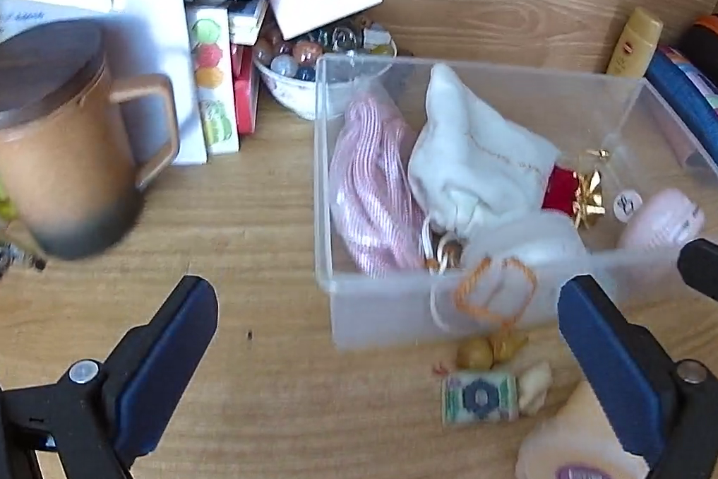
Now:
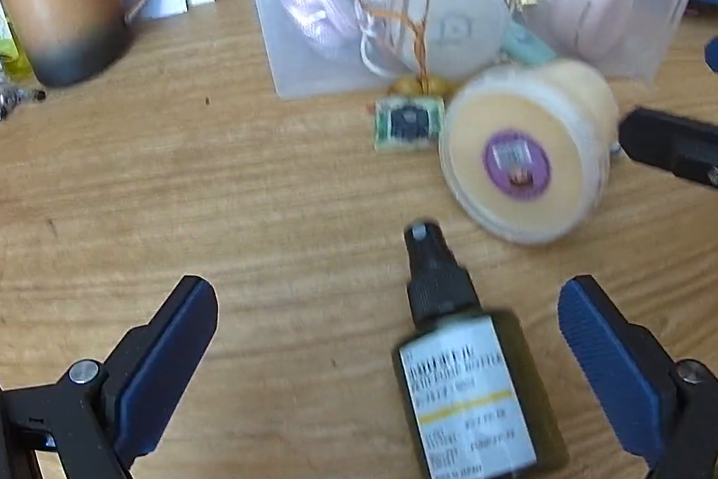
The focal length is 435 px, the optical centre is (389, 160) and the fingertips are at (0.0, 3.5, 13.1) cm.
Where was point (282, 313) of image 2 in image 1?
out of view
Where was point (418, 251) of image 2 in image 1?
out of view
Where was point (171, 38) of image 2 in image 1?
[191, 208]
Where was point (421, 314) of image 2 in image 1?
out of view
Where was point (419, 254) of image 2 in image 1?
out of view
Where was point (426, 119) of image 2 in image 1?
[496, 398]
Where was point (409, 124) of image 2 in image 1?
[480, 406]
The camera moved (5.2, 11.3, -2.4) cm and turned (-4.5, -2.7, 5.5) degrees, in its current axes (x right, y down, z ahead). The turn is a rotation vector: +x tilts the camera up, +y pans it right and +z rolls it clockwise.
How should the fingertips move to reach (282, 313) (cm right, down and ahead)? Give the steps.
Same point in image 1: out of view, so can't triangulate
Depth ≈ 15.2 cm
Right of the camera ≈ -4.0 cm
Down from the camera ≈ 5.7 cm
From the fingertips = (right, down, depth) - fingertips = (-4.0, 5.7, 15.2) - (0.0, 3.5, 13.1) = (-4.0, 2.2, 2.1) cm
Is that point where the fingertips would close? no
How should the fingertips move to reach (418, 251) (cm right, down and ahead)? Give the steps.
Same point in image 1: out of view, so can't triangulate
Depth ≈ 14.6 cm
Right of the camera = (x - centre x) · depth / focal length = (418 - 389) · 14.6 / 435 = 1.0 cm
Down from the camera = (y - centre y) · depth / focal length = (251 - 160) · 14.6 / 435 = 3.1 cm
From the fingertips = (right, down, depth) - fingertips = (1.0, 3.1, 14.6) - (0.0, 3.5, 13.1) = (1.0, -0.4, 1.5) cm
Is that point where the fingertips would close? no
